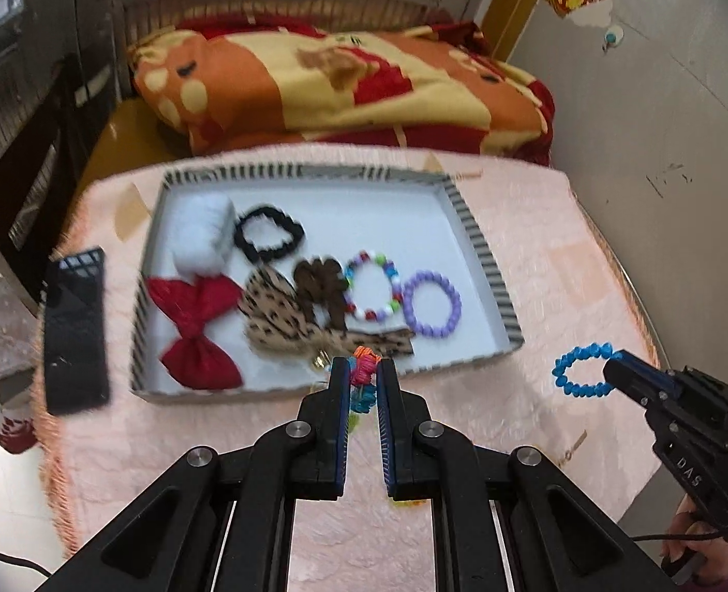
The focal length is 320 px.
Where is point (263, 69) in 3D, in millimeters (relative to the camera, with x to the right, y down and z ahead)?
(-110, -249, 274)

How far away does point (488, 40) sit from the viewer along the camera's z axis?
0.513 meters

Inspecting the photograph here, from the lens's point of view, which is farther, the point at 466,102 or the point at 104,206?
the point at 466,102

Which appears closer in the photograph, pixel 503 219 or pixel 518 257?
pixel 518 257

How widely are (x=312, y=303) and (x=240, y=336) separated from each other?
6.5cm

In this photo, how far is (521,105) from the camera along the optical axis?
39.4 cm

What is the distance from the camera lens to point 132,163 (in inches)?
12.41

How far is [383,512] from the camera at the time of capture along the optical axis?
0.666 ft

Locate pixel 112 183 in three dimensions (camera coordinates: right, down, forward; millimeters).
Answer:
(-280, -125, 258)

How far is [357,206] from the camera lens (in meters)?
0.344

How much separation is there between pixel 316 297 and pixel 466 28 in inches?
25.70

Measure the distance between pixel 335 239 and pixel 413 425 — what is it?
252 mm

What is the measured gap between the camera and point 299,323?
231mm

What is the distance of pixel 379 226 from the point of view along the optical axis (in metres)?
0.337

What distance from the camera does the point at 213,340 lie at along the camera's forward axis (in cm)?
23.5

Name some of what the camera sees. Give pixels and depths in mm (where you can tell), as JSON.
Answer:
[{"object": "black phone", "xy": [75, 333]}, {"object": "multicoloured bead bracelet", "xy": [364, 364]}, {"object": "striped tray", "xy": [489, 265], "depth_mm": 310}]

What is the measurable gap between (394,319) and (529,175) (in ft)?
1.243
